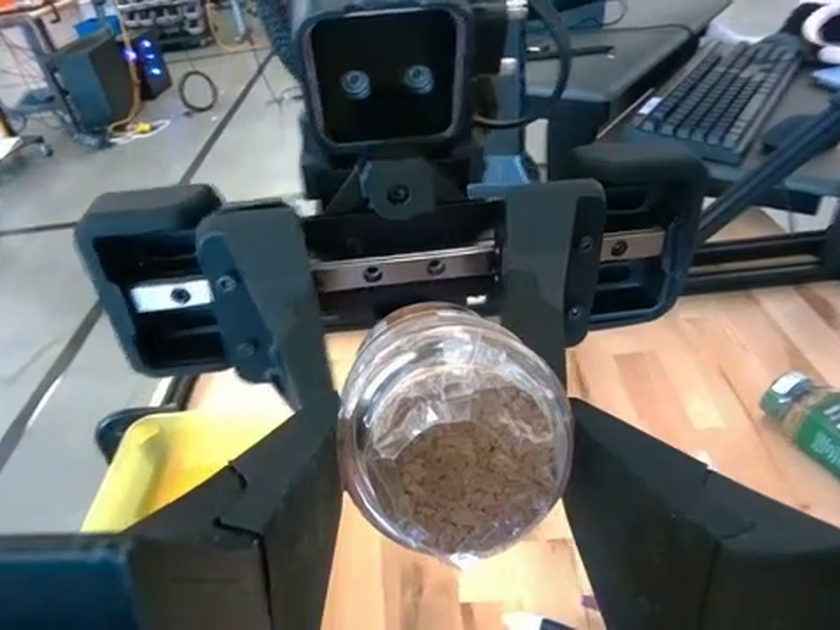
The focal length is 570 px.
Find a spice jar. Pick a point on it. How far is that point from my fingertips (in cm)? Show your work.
Where the fingertips would meet: pixel (451, 419), depth: about 11.0 cm
Spice jar: pixel (454, 431), depth: about 8.3 cm
Forward = object depth - fingertip depth = 8.3 - 11.0 = -2.7 cm
Right of the fingertips: about -0.2 cm
Down from the fingertips: about -0.3 cm
Straight-line distance = sqrt(forward^2 + right^2 + down^2) = sqrt((-2.7)^2 + (-0.2)^2 + (-0.3)^2) = 2.7 cm
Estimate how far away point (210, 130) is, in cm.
376.9
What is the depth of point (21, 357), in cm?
214.4
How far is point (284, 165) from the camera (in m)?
3.204
